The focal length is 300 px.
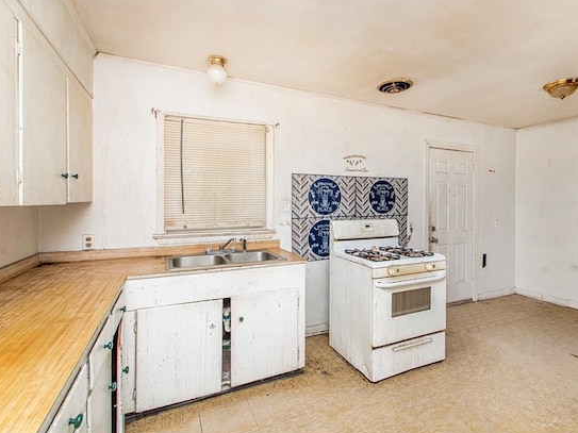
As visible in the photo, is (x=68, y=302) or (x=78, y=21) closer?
(x=68, y=302)

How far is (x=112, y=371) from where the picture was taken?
61.6 inches

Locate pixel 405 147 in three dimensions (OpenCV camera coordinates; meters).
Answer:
(1.40, -0.83, 3.53)

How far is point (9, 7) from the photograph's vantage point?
1.12m

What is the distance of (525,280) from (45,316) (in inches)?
213

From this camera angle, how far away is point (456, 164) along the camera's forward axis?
3.88 m

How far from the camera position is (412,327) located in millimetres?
2364

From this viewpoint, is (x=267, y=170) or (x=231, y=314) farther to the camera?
(x=267, y=170)

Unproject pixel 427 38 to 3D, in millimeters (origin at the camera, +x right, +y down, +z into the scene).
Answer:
(953, -1221, 2009)

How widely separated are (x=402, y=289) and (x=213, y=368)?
151 centimetres

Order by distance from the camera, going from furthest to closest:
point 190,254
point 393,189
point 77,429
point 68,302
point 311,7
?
point 393,189 > point 190,254 > point 311,7 > point 68,302 > point 77,429

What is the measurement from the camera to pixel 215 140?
267 centimetres

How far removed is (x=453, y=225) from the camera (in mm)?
3875

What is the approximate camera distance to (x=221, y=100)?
8.82ft

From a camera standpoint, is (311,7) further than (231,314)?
No

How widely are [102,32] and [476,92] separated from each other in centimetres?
327

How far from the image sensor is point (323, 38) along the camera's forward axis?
204cm

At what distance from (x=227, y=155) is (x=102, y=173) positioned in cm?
98

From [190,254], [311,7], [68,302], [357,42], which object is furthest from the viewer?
[190,254]

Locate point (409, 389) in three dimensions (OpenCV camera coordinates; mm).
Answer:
(891, 1278, 2174)

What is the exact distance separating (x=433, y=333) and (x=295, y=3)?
8.53ft

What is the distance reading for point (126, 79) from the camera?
94.8 inches

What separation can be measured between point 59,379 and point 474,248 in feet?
14.7
